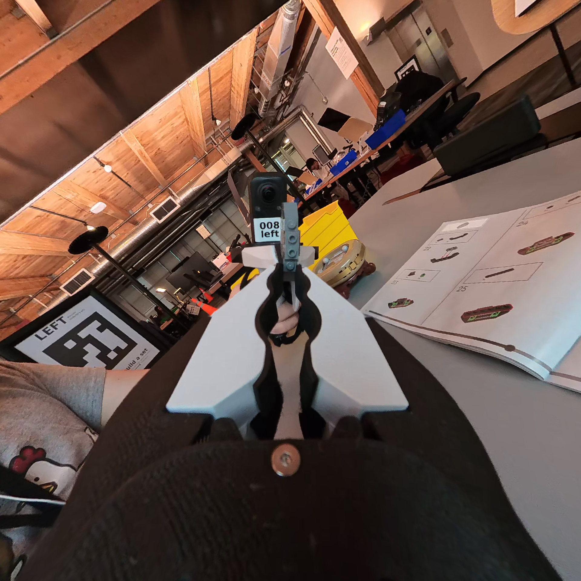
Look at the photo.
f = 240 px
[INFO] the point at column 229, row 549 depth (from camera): 4.0 centimeters.
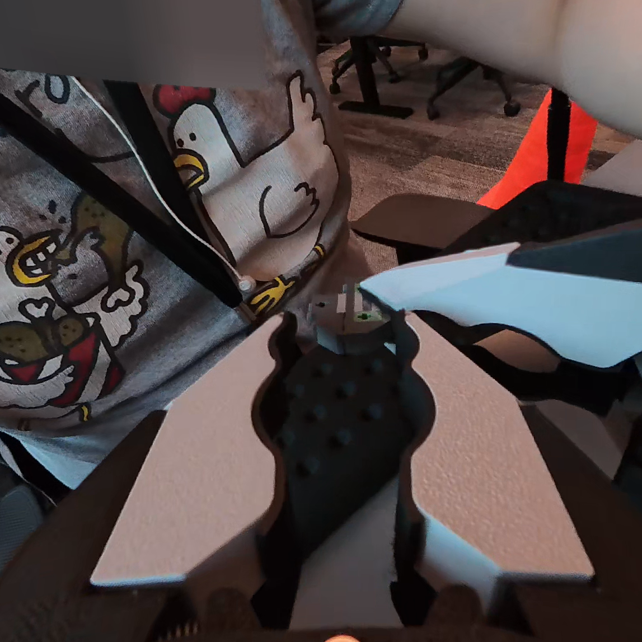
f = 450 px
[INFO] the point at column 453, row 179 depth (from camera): 182.9 centimeters.
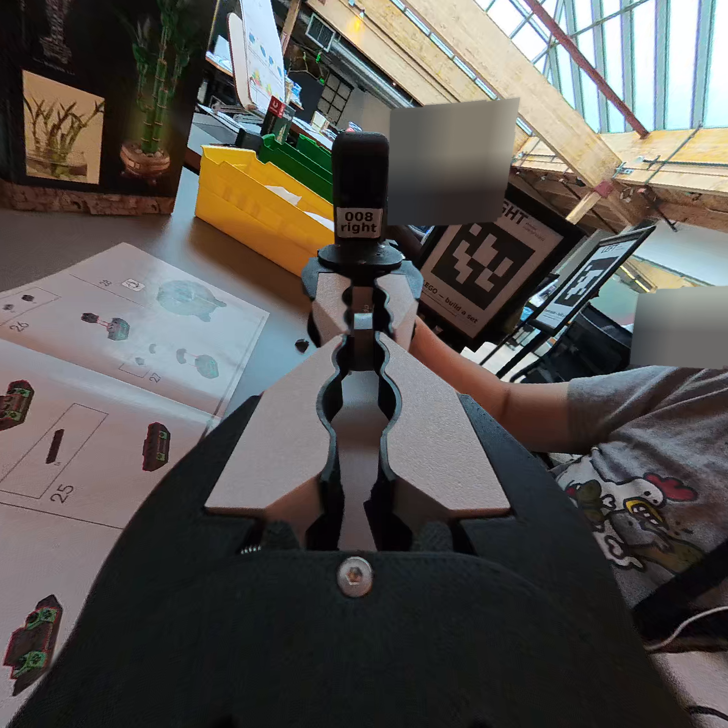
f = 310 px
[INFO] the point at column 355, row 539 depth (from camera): 24.1 centimeters.
